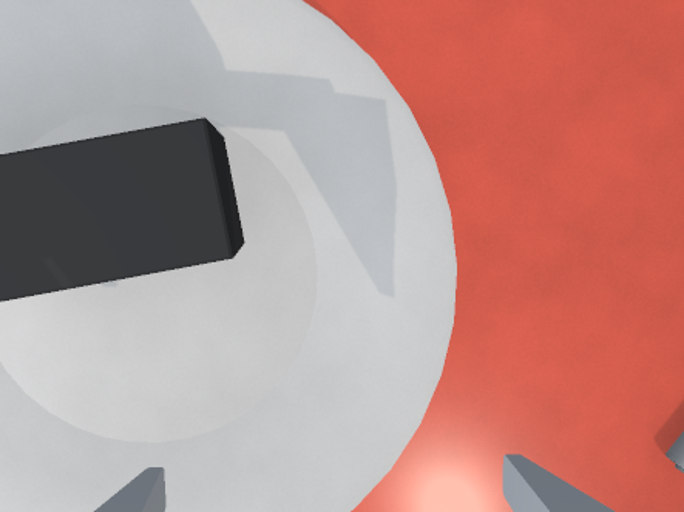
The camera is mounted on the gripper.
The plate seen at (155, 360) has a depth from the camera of twenty-three centimetres.
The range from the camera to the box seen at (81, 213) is sixteen centimetres.
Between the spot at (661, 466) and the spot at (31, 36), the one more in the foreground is the spot at (31, 36).
